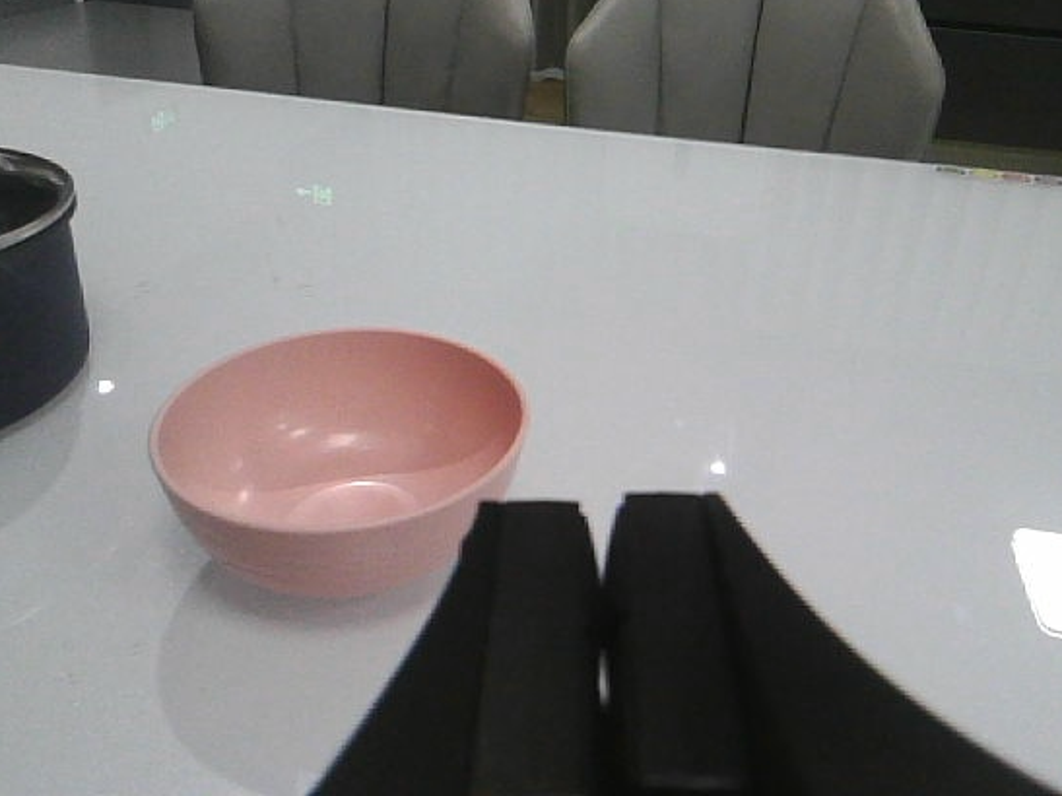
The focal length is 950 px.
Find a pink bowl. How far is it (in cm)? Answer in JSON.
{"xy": [327, 461], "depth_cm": 40.4}
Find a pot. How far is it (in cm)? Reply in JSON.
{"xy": [26, 321], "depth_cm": 41.4}
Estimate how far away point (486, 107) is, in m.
1.314
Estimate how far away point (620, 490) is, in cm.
41.8
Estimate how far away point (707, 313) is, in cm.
57.9
